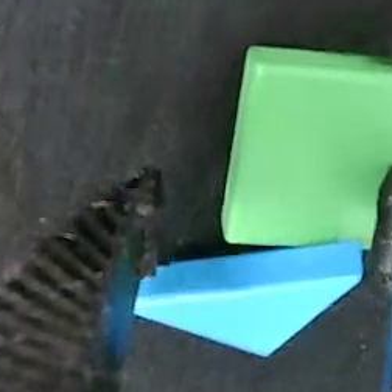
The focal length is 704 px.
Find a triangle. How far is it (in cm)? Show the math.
Position in the image: (249, 294)
Opposite edges: (141, 318), (345, 294)
Apparent span = √((345 - 141)² + (318 - 294)²) = 205 px
Physical span ≈ 3.8 cm
Depth = focal length · physical span / apparent span = 704 · 3.8 / 205 = 13.0 cm
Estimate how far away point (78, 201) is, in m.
0.131
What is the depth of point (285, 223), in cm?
12.8
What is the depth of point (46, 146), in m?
0.125
